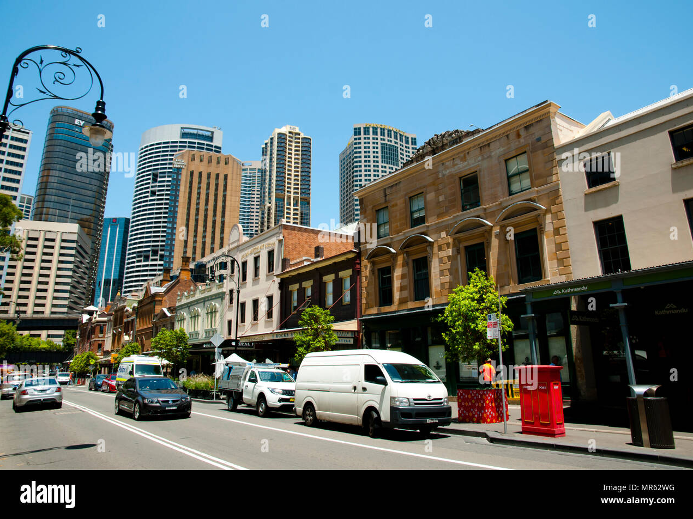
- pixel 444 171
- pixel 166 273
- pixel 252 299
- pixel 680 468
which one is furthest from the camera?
pixel 166 273

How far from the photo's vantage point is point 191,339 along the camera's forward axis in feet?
145

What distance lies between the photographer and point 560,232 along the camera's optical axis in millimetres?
16673

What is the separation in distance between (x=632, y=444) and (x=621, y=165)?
402 inches

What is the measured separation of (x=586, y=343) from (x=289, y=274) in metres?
20.8

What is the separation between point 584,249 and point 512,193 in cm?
423

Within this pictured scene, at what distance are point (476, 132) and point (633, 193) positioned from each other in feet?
26.6

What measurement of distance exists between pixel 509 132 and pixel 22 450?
2021cm

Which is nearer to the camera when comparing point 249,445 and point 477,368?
point 249,445

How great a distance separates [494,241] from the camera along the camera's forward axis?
62.2ft

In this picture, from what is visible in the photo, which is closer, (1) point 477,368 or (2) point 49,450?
(2) point 49,450

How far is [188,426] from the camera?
45.0 feet

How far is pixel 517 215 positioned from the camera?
1832cm

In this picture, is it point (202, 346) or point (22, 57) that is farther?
point (202, 346)

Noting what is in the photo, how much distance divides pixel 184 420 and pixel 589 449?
41.3 ft

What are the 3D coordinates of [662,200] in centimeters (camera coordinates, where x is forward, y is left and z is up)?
(1408, -1032, 192)

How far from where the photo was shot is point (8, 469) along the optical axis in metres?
7.71

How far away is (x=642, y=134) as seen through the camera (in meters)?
14.8

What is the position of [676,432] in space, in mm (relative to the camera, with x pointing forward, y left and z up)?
(11134, -8523, -4459)

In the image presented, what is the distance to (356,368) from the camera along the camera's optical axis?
40.9 feet

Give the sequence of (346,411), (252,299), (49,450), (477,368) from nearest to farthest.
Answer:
(49,450) < (346,411) < (477,368) < (252,299)

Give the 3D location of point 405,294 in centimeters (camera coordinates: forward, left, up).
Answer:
(2249, -306, -185)
